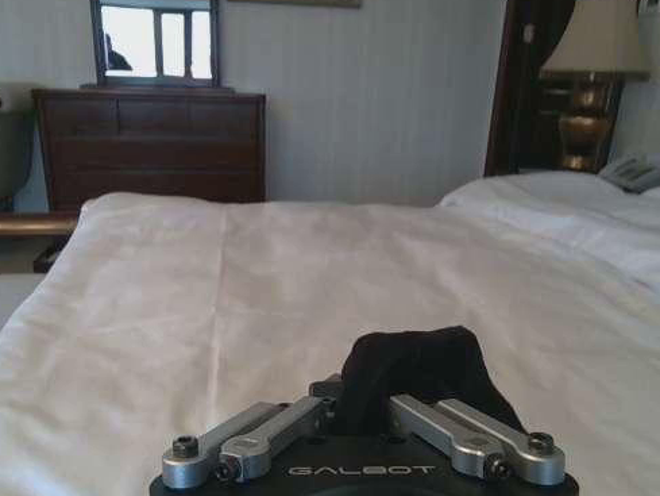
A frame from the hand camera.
Query: Depth reading at point column 570, row 130?
Result: 2.370m
Query: Could you check if point column 517, row 302 is closer to the camera than 1m? Reply YES or NO.
Result: YES
Query: If you measured straight from point column 570, row 130 to point column 458, row 142 with a ruler, what would you get?
Result: 1.295m
